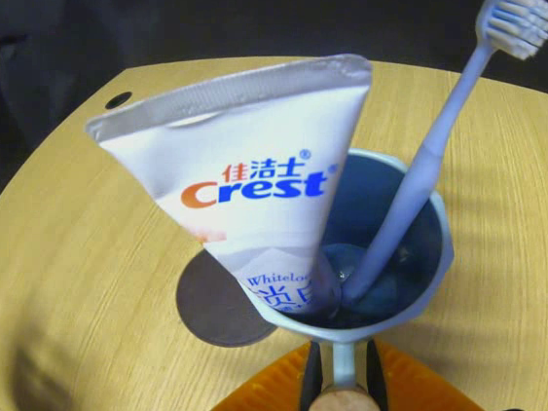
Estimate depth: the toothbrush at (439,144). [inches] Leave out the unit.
4.0
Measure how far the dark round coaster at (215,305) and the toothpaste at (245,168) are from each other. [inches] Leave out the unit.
7.0
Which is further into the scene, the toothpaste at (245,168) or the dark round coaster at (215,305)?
dark round coaster
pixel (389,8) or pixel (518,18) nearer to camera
pixel (518,18)
